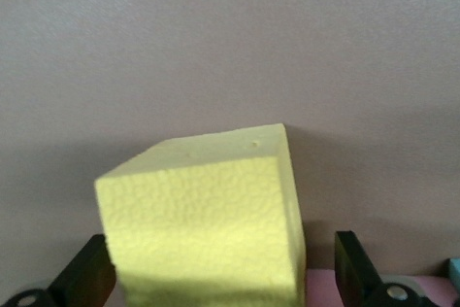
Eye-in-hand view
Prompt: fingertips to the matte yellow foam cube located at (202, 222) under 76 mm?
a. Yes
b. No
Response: a

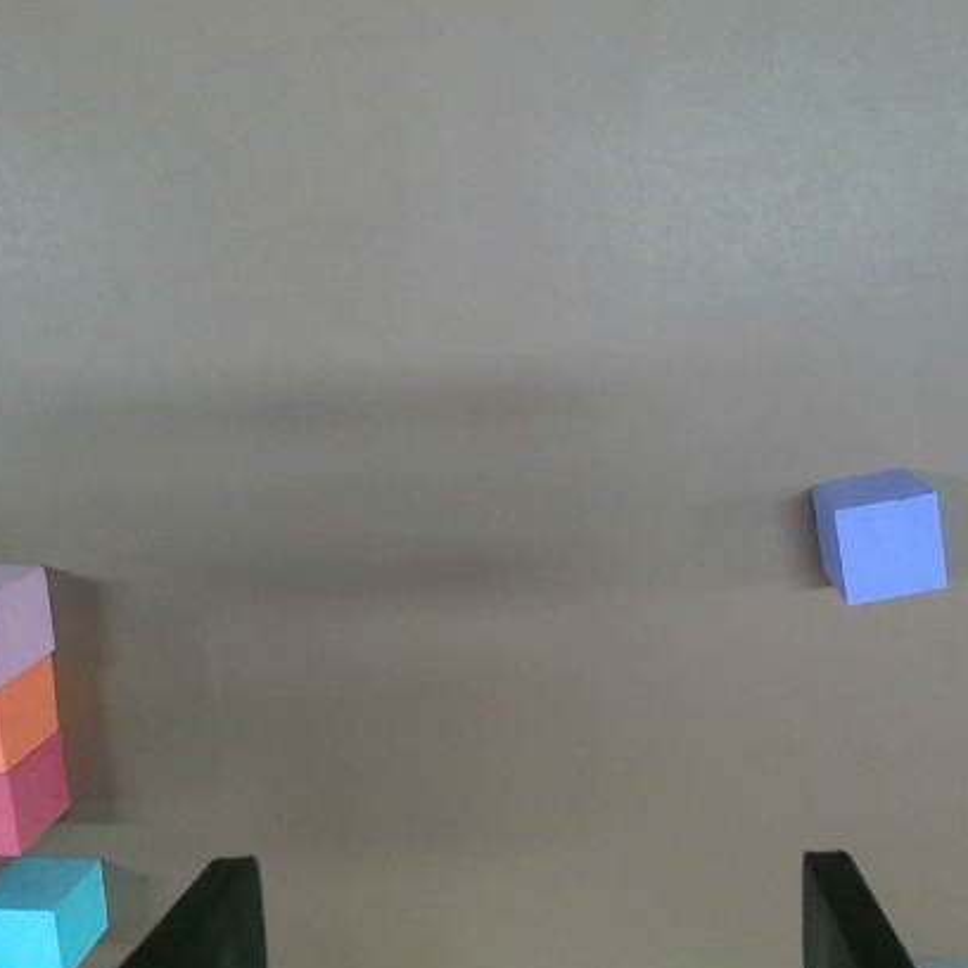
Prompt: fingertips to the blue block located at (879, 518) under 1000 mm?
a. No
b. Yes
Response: b

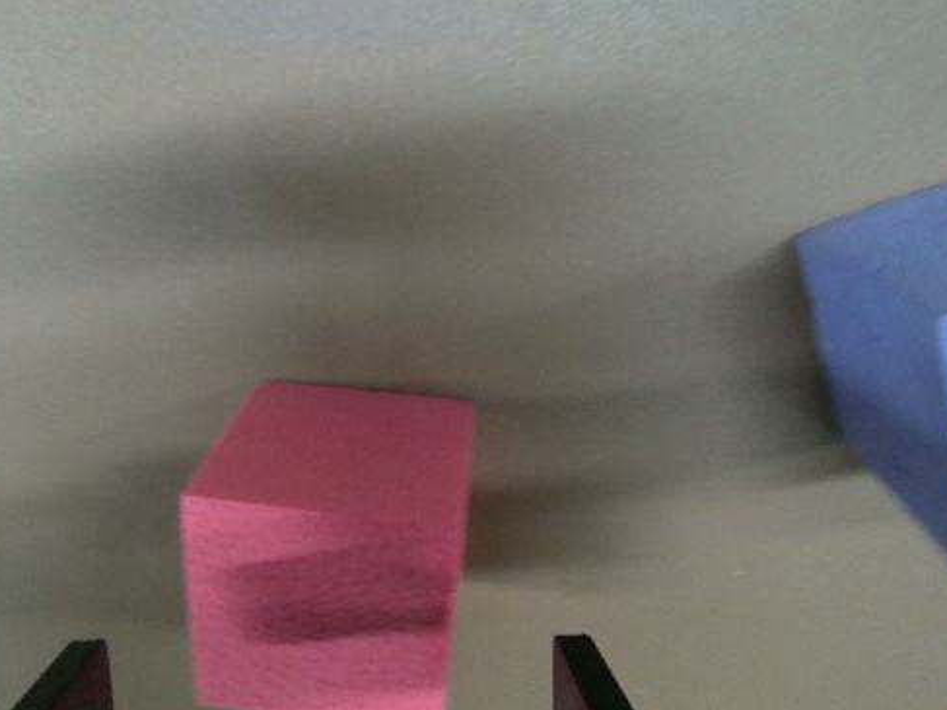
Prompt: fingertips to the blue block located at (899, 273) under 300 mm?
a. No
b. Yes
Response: b

